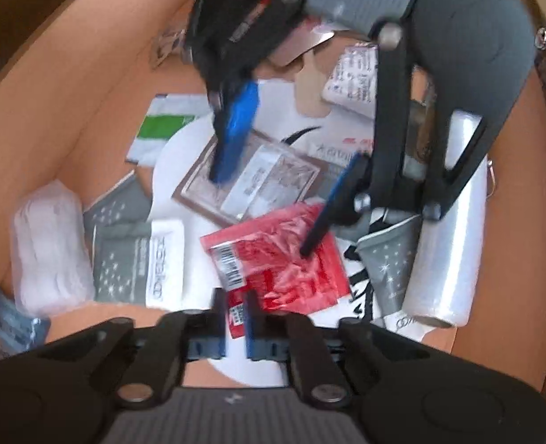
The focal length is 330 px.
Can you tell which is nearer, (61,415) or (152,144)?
(61,415)

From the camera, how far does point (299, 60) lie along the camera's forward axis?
0.23 metres

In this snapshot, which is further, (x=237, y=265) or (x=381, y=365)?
(x=237, y=265)

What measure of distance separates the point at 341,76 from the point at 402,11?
0.13 m

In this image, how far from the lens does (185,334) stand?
0.09 metres

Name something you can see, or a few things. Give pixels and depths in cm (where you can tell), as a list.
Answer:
- brown-framed sachet (265,185)
- red packet (278,265): 16.5 cm
- drawer (34,109)

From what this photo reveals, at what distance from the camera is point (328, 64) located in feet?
0.74

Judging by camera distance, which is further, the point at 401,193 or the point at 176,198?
the point at 176,198

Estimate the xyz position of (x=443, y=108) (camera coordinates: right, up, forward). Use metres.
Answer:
(0.062, 0.040, 0.102)

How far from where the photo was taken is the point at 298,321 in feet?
0.32

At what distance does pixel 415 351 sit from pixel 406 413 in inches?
1.03

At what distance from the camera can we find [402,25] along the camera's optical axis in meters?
0.09

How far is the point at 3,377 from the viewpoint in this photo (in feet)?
0.16

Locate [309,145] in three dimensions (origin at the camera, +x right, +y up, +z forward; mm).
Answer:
(23, 47, 200)

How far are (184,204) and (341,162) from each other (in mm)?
97

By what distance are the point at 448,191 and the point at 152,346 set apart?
0.386 feet

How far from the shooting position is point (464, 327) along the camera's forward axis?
16.1 centimetres

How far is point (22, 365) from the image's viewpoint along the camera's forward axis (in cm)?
5.5
